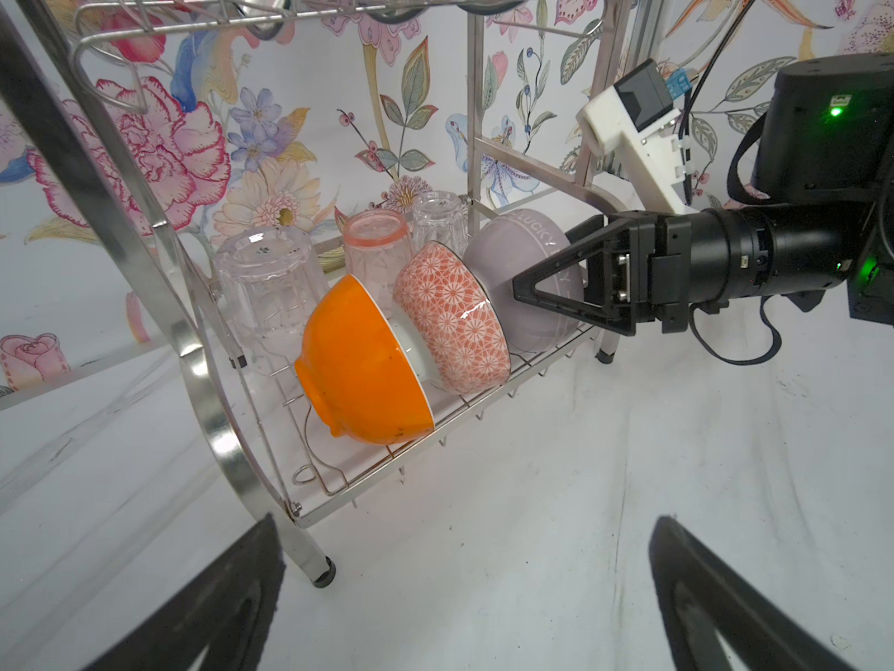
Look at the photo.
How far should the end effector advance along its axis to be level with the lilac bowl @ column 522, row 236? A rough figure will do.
21 centimetres.
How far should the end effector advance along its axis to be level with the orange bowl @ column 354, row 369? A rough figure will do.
13 centimetres.
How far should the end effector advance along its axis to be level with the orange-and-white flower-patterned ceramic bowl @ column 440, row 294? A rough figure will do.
17 centimetres.
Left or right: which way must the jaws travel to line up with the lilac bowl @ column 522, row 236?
Right, as far as I can tell.
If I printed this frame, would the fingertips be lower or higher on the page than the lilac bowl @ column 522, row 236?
The fingertips are lower in the frame.
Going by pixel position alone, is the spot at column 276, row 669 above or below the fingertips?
In the frame, the spot at column 276, row 669 is below the fingertips.
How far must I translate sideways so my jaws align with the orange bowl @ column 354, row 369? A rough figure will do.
Roughly 6 centimetres left for the orange bowl @ column 354, row 369.
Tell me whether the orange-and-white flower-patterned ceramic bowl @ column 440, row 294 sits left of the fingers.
Yes.
